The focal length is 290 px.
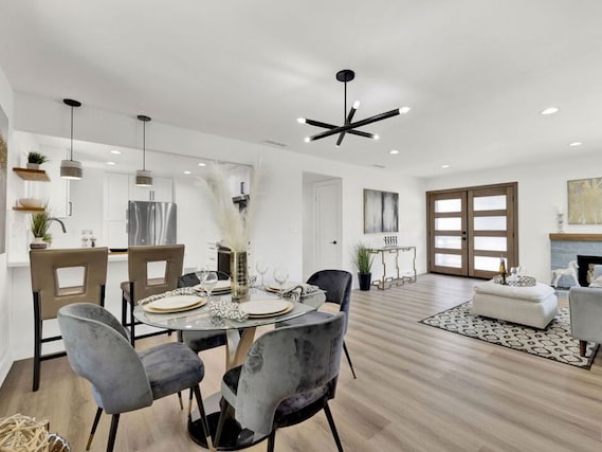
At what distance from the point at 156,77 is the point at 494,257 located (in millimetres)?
6817

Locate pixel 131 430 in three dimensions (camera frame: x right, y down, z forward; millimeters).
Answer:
(-1011, 1227, 1819)

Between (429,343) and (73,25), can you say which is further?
(429,343)

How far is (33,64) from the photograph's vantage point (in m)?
2.34

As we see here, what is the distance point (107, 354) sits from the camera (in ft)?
4.26

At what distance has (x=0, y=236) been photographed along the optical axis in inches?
87.8

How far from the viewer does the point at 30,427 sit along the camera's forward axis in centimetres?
105

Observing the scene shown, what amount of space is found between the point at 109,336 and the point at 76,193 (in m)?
4.95

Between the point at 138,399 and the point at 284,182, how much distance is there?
141 inches

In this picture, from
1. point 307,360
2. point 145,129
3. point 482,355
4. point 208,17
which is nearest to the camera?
point 307,360

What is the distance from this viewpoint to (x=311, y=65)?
2243 mm

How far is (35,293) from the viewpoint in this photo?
2.36 m

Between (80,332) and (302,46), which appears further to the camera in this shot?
(302,46)

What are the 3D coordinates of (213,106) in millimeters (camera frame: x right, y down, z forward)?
(-888, -1220, 3051)

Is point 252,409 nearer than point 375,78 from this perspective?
Yes

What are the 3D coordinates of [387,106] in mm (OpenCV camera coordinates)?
(890, -1217, 2953)

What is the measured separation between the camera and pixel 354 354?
2791mm

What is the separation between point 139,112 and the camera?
325 cm

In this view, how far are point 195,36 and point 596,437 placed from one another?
3.42m

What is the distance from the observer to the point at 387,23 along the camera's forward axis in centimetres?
177

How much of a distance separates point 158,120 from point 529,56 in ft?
11.8

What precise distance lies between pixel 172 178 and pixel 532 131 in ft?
20.3

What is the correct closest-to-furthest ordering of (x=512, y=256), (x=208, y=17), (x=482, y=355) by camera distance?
(x=208, y=17)
(x=482, y=355)
(x=512, y=256)
